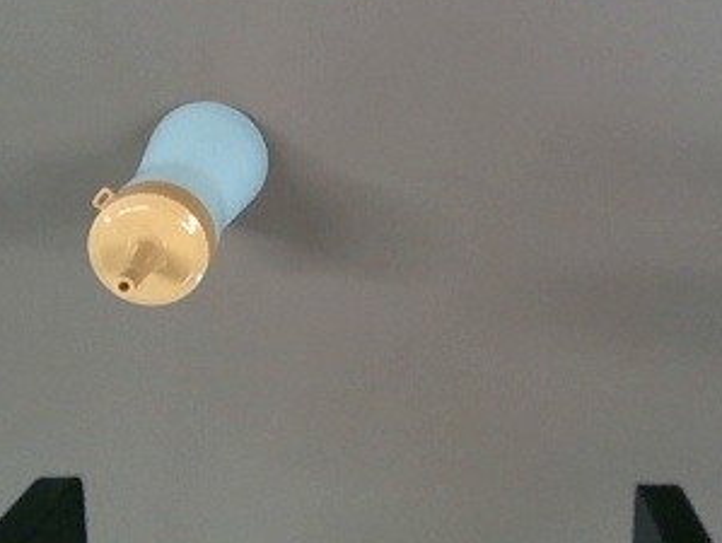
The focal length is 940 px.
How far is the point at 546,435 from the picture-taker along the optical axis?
62.8cm

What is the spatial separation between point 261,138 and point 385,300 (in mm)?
129

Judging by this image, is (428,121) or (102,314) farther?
(102,314)

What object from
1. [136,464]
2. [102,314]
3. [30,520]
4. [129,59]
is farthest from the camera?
[136,464]

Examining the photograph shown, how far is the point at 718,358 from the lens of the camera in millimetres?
600

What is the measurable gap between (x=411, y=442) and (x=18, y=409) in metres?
0.258

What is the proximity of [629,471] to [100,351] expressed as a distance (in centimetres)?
35.7

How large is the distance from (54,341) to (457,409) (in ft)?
0.861

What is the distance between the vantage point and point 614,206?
566mm

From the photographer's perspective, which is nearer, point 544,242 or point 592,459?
point 544,242

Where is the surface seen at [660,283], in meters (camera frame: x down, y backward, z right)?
(0.007, -0.583, 0.189)

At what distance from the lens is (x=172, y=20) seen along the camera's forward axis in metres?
0.537

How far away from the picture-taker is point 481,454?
63.5cm

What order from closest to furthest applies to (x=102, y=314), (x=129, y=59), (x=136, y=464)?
(x=129, y=59) < (x=102, y=314) < (x=136, y=464)

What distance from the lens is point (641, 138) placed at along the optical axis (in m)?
0.549

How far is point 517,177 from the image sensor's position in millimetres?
561

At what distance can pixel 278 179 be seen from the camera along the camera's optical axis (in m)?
0.569

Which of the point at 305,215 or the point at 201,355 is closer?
the point at 305,215

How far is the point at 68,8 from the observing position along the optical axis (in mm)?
538

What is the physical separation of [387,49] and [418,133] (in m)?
0.054

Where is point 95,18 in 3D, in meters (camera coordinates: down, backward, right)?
(-0.147, -0.539, -0.153)

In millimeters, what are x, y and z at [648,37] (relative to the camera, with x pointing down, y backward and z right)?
(-137, -525, 168)

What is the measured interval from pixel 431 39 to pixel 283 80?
0.090 metres
